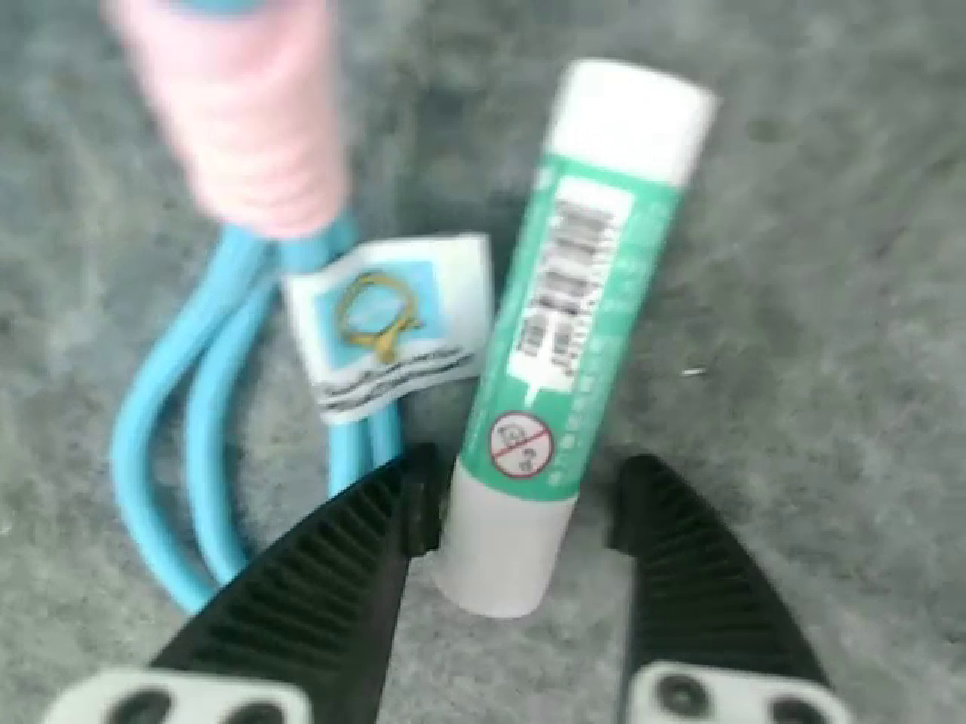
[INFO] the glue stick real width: 20 millimeters.
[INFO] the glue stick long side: 86 millimeters.
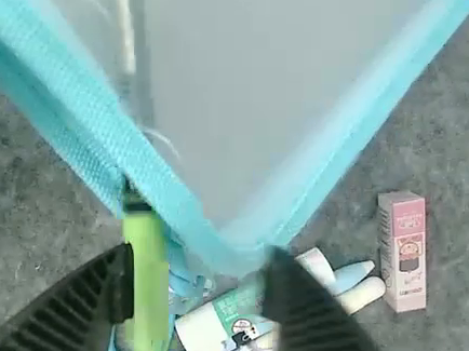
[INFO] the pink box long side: 62 millimeters.
